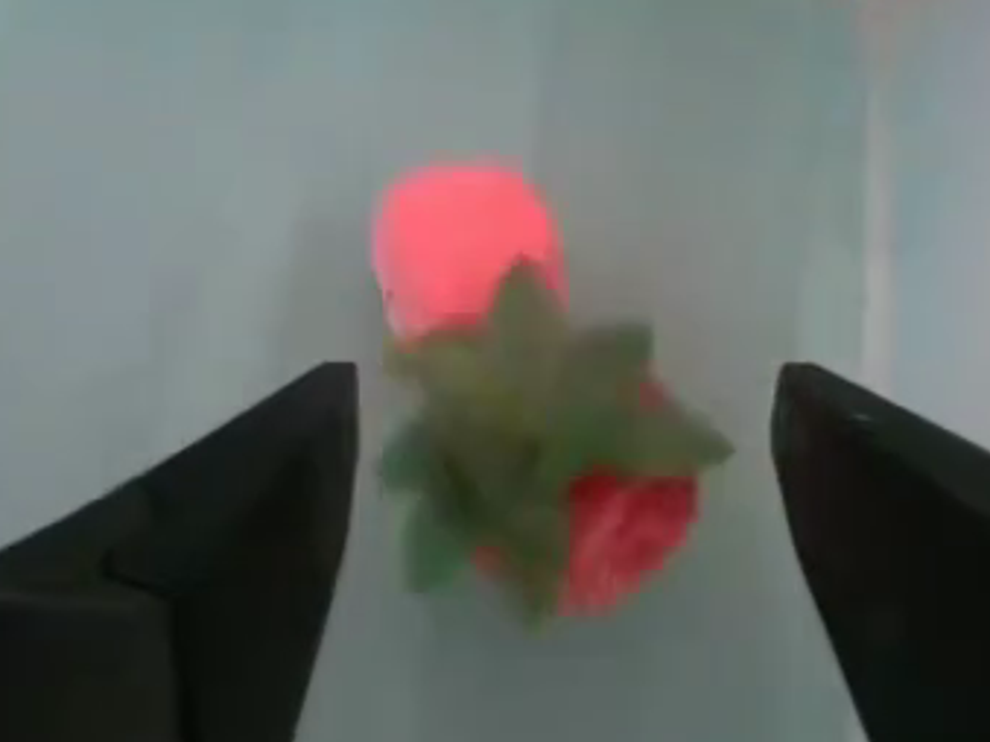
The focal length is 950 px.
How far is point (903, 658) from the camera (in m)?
0.078
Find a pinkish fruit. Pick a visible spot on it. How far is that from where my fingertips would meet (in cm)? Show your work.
Where the fingertips would meet: at (572, 405), depth: about 11.0 cm
Pinkish fruit: at (465, 243), depth: about 12.9 cm
Ahead = object depth - fingertip depth = 12.9 - 11.0 = 1.9 cm
Right of the fingertips: about -1.3 cm
Down from the fingertips: about -1.9 cm
Distance = sqrt(ahead^2 + right^2 + down^2) = sqrt(1.9^2 + (-1.3)^2 + (-1.9)^2) = 3.0 cm
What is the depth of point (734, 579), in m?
0.137
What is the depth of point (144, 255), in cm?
14.8
